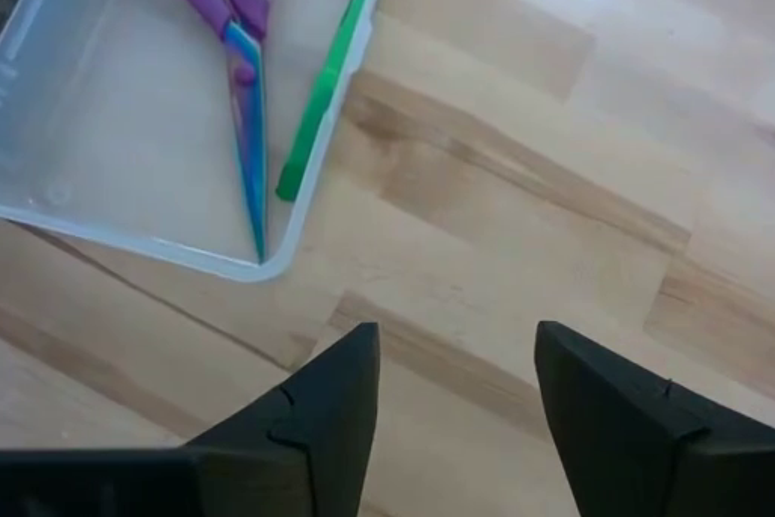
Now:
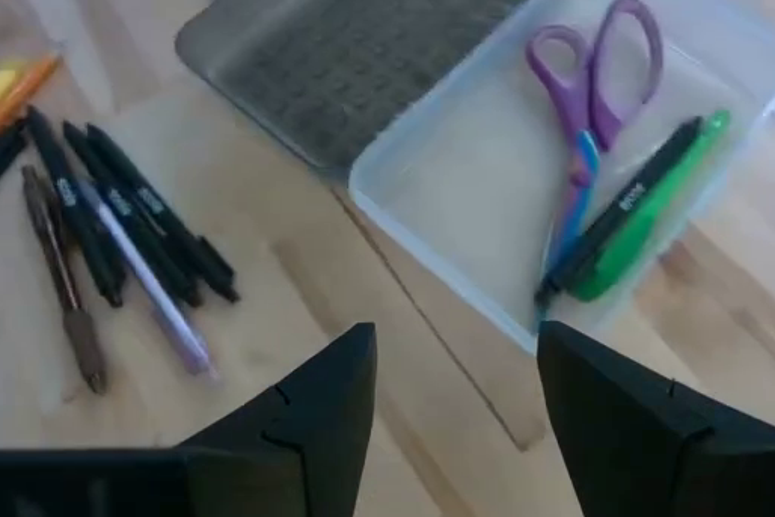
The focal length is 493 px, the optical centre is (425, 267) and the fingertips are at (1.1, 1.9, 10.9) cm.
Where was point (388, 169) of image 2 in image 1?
[1, 150]
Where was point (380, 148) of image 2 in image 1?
out of view
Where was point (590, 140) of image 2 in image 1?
[240, 30]
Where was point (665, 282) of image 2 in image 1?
[372, 144]
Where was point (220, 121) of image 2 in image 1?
out of view
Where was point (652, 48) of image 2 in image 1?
out of view
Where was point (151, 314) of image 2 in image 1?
out of view
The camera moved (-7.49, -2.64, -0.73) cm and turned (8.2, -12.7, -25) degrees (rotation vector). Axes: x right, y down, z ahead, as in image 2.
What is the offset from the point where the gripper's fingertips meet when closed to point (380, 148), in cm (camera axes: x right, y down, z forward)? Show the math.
Match in image 1: out of view, so can't triangulate
Estimated depth: about 23.8 cm
Right of the camera = (x - centre x) * depth / focal length = (380 - 425) * 23.8 / 493 = -2.2 cm
Down from the camera = (y - centre y) * depth / focal length = (148 - 267) * 23.8 / 493 = -5.7 cm
From the fingertips = (right, down, depth) - fingertips = (-2.2, -5.7, 23.8) - (1.1, 1.9, 10.9) = (-3.3, -7.6, 12.9) cm
Would the fingertips close on that exact spot? no
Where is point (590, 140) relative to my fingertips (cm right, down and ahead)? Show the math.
Match in image 1: (240, 30)
Lens distortion: small
Without the rotation = (240, 30) rotated by (-8.2, 12.7, 25) degrees = (451, 89)
Disparity in x = 451 - 590 = -139 px
Pixels from centre = 451 - 425 = 26 px
Depth = (focal length * move right - pixels from centre * move ahead) / disparity = (493 * (-7.49) - 26 * (-0.73)) / (-139) = (-3692.57 - (-18.98)) / (-139) = -3673.59 / (-139) = 26.4 cm
Right of the camera = (x - centre x) * depth / focal length = (590 - 425) * 26.4 / 493 = 8.8 cm
Down from the camera = (y - centre y) * depth / focal length = (140 - 267) * 26.4 / 493 = -6.8 cm
From the fingertips = (right, down, depth) - fingertips = (8.8, -6.8, 26.4) - (1.1, 1.9, 10.9) = (7.7, -8.7, 15.5) cm
Would the fingertips close on that exact spot? no
